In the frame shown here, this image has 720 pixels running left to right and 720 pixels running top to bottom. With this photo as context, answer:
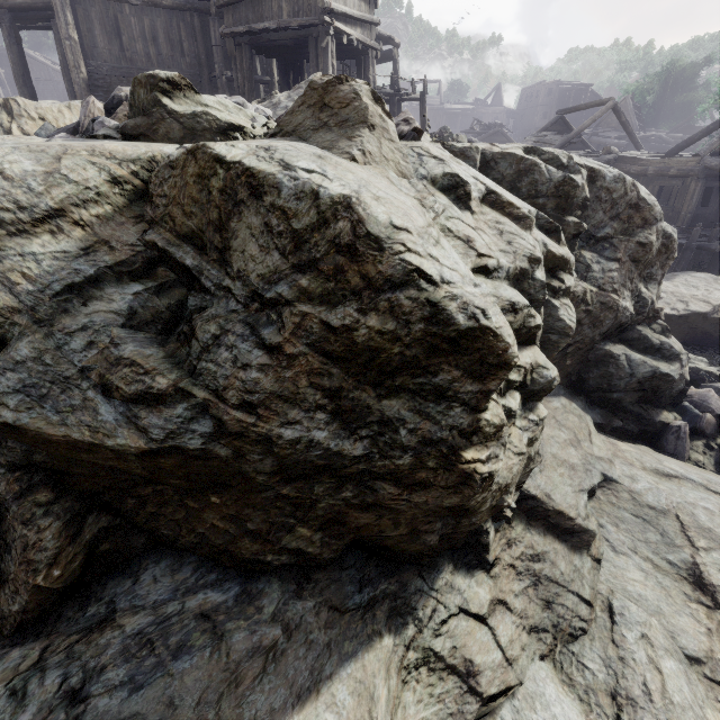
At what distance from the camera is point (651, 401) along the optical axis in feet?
27.8

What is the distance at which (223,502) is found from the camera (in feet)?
9.78

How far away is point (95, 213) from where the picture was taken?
275cm

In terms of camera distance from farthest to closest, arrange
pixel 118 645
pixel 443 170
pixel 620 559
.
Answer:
pixel 620 559, pixel 443 170, pixel 118 645

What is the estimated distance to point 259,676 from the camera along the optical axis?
9.53 feet

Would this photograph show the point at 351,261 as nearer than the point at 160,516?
Yes

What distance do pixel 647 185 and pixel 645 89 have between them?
150 ft

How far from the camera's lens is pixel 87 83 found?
14727 millimetres

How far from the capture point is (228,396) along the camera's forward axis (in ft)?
8.07

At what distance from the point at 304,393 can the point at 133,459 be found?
1271mm

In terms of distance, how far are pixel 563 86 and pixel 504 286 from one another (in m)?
68.0

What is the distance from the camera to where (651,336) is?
807cm

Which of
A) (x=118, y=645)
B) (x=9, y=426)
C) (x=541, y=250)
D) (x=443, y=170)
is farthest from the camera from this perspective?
(x=541, y=250)

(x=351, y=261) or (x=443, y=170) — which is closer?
(x=351, y=261)

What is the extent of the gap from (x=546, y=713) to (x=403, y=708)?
5.37 ft

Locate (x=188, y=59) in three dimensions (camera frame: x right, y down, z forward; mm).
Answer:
(-7789, -13662, 16344)

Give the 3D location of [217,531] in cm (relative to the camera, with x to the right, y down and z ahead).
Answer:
(-126, 152, 318)

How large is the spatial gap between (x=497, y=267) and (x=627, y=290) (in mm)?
5531

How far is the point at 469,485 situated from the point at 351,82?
3.92 m

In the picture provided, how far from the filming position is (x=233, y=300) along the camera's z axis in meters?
2.66

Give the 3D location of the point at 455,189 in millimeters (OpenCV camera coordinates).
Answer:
(1031, -1849, 3906)

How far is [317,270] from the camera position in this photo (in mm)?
2516

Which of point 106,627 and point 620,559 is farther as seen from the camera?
point 620,559
